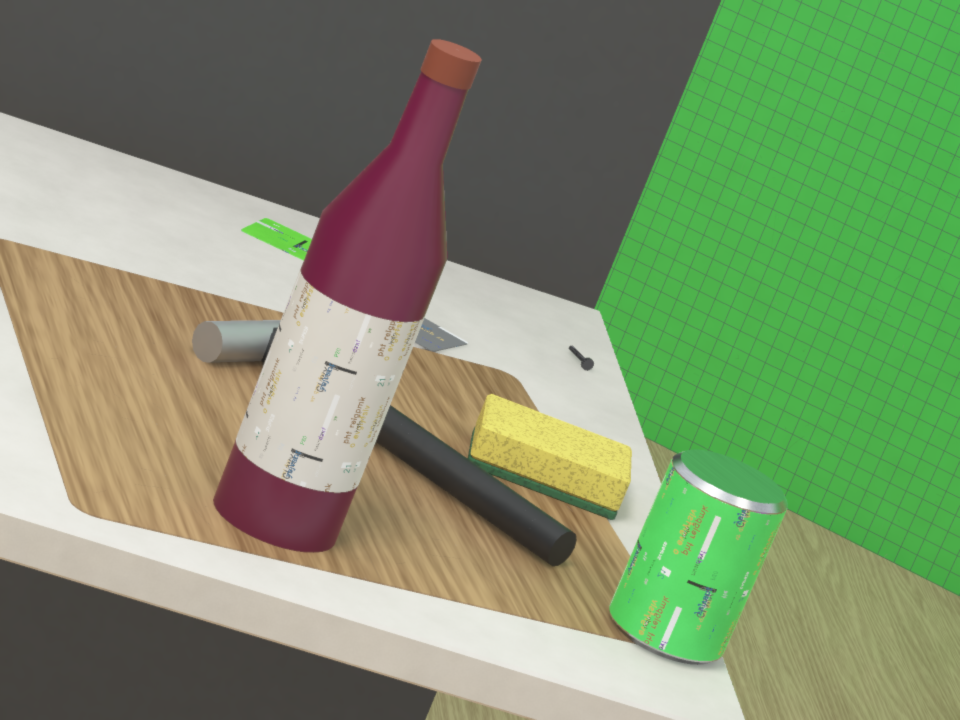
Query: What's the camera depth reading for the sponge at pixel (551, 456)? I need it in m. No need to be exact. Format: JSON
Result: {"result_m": 2.2}
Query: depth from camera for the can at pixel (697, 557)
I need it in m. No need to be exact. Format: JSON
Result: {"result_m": 2.0}
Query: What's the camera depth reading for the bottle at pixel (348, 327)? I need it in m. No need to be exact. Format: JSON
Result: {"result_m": 1.9}
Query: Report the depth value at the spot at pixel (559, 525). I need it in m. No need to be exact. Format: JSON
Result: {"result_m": 2.1}
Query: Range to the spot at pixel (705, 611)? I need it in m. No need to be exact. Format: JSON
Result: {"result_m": 2.0}
